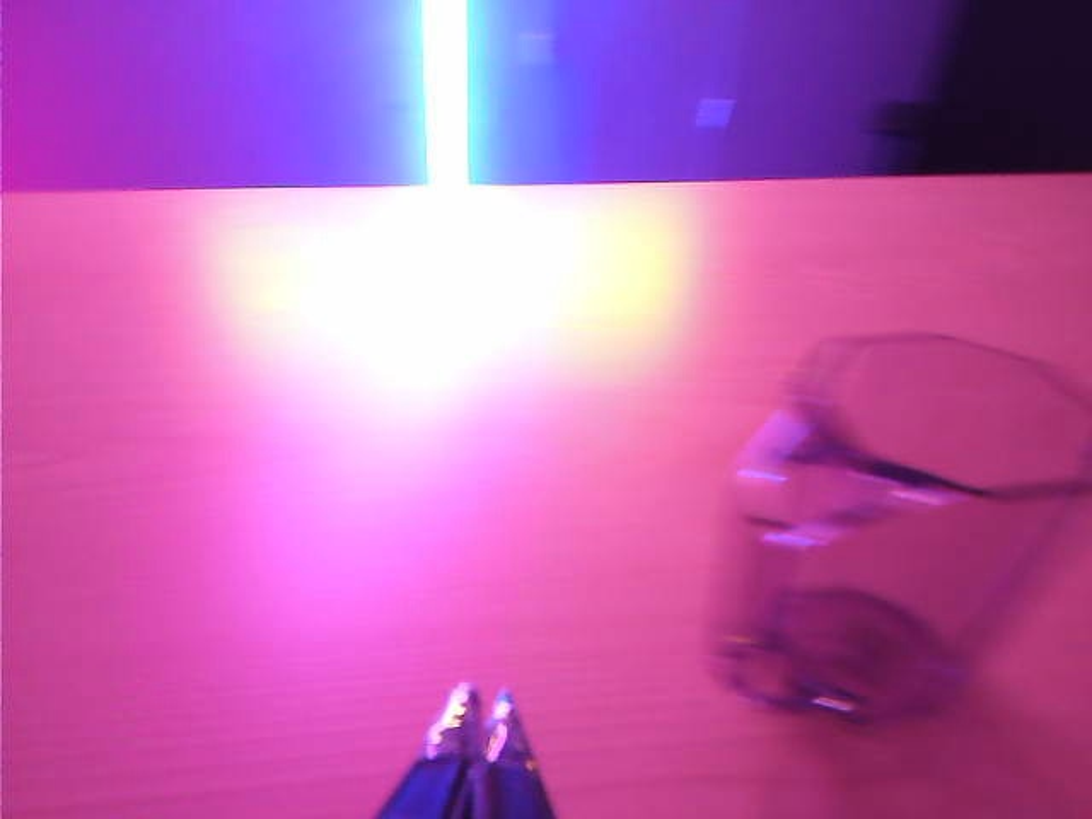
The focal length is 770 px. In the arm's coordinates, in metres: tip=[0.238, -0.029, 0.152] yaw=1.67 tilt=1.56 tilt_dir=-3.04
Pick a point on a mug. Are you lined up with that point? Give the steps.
Mug: pixel (888, 531)
Spot straight below the gripper: below the image
Error right in the image ≈ 0.087 m
Error up in the image ≈ 0.085 m
Image right, in the arm's axes = (cos(yaw), sin(yaw)) = (cos(1.67), sin(1.67)) = (-0.099, 0.995)
Image up, in the arm's axes = (-sin(yaw), cos(yaw)) = (-0.995, -0.099)
Move = error right · image right + error up · image up = 0.087 · (-0.099, 0.995) + 0.085 · (-0.995, -0.099) = (-0.093, 0.078) m
Goal = tip + move = (0.238, -0.029) + (-0.093, 0.078) = (0.145, 0.049) m
Length of the move = √((-0.093)² + 0.078²) = 0.121 m
Lined up (within 0.02 m)? 0.121 ≥ 0.02, so no
